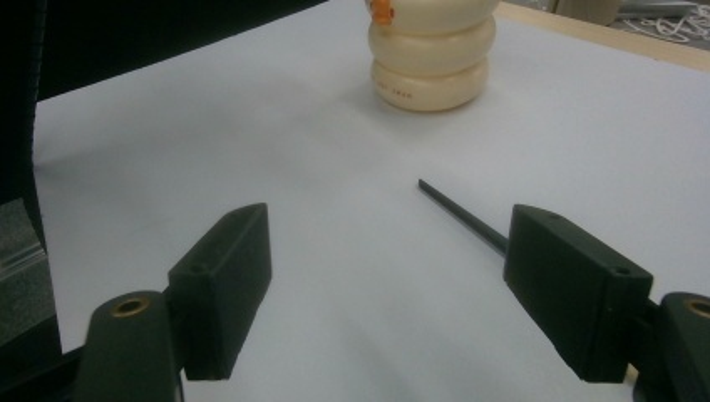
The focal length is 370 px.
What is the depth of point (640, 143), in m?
0.260
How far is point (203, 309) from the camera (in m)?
0.068
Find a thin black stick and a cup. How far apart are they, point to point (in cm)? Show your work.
Thin black stick: pixel (461, 216), depth ≈ 22.7 cm
Cup: pixel (431, 57), depth ≈ 26.8 cm
Difference in the image plane ≈ 11.6 cm
Depth difference = 26.8 − 22.7 = 4.1 cm
Total distance = √(difference in the image plane² + depth difference²) = √(11.6² + 4.1²) = 12.3 cm
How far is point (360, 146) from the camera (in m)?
0.287
